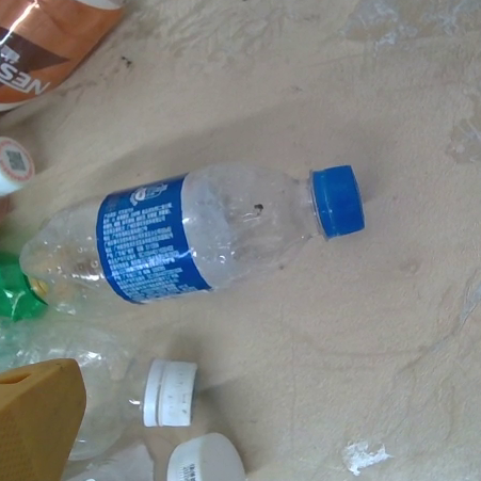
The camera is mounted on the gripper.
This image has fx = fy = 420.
If the picture were mirrored top-to-bottom, would the blue-capped bottle near x=219, y=225 then sit nearer the bottom edge than the white cap near x=207, y=461? yes
If this picture were rotated 90 degrees counterclockwise, which of the blue-capped bottle near x=219, y=225 or the white cap near x=207, y=461 would be further left? the blue-capped bottle
